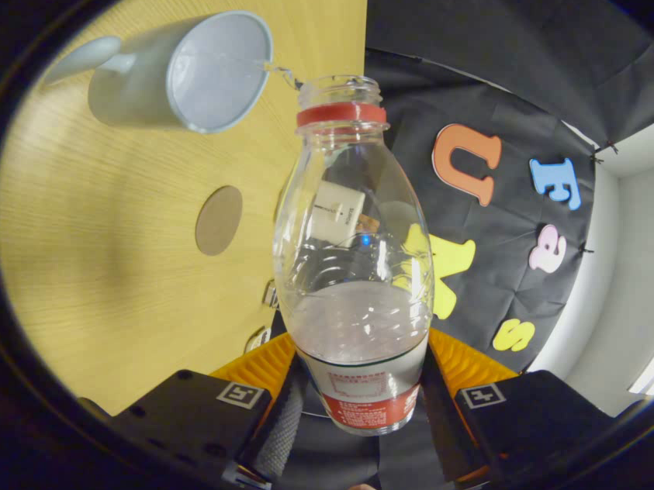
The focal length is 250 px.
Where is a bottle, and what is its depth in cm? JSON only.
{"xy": [353, 251], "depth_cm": 8.2}
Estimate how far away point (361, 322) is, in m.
0.084
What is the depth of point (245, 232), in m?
0.415
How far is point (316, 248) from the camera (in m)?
0.084
